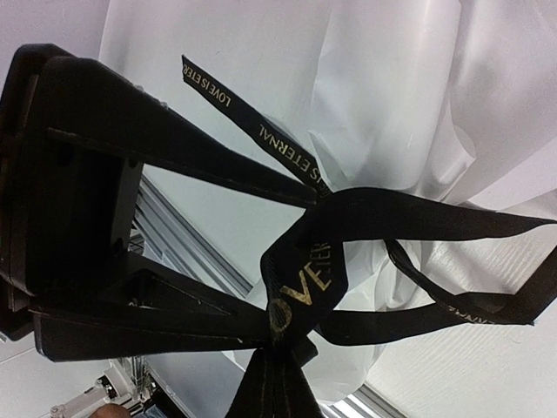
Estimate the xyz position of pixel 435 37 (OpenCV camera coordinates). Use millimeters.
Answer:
(56, -59, 80)

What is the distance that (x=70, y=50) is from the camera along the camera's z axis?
42.1 cm

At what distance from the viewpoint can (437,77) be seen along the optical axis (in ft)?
0.30

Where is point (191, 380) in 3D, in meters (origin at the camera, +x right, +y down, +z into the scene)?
(-0.160, 0.342, 0.518)

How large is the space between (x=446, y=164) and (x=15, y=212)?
0.16m

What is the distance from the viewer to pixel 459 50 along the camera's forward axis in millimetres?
116

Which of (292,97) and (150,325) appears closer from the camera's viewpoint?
(150,325)

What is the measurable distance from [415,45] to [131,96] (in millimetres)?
94

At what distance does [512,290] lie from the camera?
0.533 ft

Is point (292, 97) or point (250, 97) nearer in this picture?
point (292, 97)

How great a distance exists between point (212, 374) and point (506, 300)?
443mm

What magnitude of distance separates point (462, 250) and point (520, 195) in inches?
3.41

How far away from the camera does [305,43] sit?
21.8 cm

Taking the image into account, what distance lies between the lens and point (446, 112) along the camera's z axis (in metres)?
0.11

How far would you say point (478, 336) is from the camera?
7.25 inches

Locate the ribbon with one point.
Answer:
(300,282)

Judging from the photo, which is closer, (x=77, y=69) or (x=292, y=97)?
(x=77, y=69)

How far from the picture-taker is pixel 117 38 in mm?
405
